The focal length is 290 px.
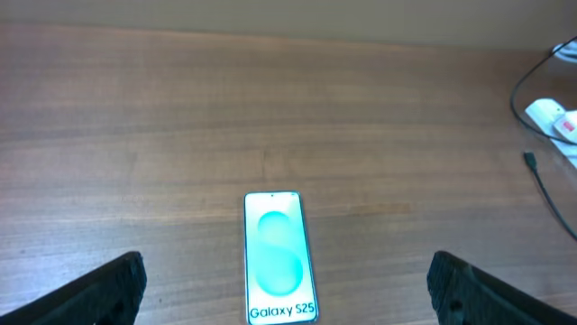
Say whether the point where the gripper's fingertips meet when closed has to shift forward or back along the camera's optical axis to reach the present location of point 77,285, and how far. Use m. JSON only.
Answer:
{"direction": "back", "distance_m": 0.026}

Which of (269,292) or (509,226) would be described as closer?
(269,292)

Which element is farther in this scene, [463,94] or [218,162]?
[463,94]

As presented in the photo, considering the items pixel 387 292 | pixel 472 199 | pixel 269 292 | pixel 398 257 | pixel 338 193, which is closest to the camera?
pixel 269 292

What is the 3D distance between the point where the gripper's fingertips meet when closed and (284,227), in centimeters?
24.7

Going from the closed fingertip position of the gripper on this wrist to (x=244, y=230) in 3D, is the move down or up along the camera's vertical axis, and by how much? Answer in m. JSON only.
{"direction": "down", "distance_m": 0.044}

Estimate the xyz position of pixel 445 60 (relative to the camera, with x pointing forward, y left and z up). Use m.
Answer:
(0.613, -0.330, 0.218)

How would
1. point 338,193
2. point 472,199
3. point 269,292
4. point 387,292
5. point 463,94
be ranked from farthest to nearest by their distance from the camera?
point 463,94 > point 472,199 > point 338,193 > point 387,292 > point 269,292

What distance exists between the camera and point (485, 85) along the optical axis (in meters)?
0.581

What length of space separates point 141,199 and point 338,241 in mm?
237

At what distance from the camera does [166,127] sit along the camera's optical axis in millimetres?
407

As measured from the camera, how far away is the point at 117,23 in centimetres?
51.4

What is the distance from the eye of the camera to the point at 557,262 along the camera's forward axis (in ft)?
1.219

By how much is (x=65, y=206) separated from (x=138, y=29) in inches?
13.94

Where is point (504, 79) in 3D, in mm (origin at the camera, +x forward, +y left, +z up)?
(602, -447, 173)

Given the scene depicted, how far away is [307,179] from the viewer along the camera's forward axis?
390 millimetres

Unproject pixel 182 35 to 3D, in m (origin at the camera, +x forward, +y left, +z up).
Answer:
(0.532, 0.196, 0.233)

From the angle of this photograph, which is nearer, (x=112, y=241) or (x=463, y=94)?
(x=112, y=241)

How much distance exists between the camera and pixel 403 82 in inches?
21.48

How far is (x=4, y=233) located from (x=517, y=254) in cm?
59.1

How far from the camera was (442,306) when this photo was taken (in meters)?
0.087

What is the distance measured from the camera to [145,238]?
0.316 m

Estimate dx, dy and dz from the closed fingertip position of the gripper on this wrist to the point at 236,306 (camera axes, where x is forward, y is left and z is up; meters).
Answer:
(0.195, 0.052, -0.109)

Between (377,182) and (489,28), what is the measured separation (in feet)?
1.633

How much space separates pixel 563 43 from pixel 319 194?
2.473ft

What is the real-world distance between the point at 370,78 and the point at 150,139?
0.386 m

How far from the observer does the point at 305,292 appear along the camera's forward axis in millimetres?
300
